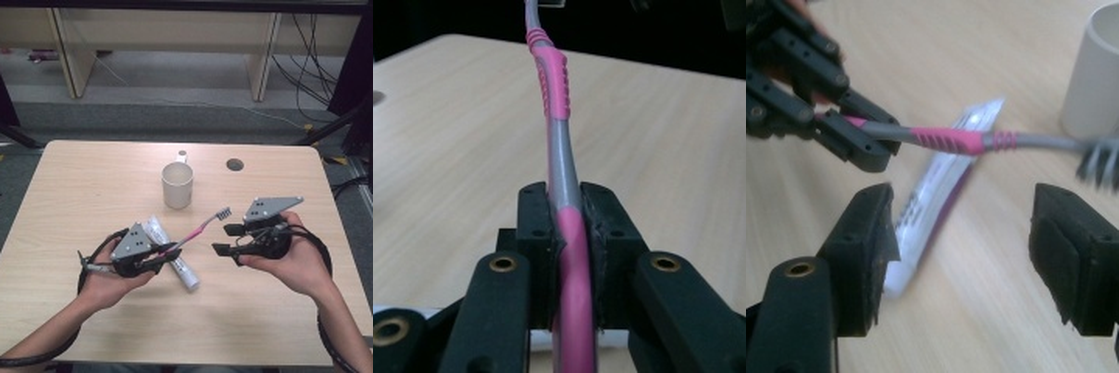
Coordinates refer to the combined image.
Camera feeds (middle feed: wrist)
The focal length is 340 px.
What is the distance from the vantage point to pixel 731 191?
0.862ft

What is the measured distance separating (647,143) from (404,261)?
8.78 inches

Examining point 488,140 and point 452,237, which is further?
point 488,140

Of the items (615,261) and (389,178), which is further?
(389,178)

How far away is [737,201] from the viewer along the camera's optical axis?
0.256m

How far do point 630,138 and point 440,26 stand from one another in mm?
1128

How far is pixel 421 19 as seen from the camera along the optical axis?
1.172 m

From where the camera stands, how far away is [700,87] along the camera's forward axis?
1.321 feet

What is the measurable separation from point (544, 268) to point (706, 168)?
0.246 m

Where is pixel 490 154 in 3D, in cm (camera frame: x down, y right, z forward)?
(-2.8, -6.2, 29.4)

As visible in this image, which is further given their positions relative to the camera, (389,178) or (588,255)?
(389,178)

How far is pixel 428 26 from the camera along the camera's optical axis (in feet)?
3.893

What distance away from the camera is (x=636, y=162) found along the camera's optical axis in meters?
0.289

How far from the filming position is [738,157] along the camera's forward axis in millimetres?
297

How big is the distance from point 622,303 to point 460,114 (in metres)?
0.319

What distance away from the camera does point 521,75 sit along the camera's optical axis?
16.96 inches

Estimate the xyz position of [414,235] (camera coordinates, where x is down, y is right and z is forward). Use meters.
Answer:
(0.033, -0.098, 0.220)
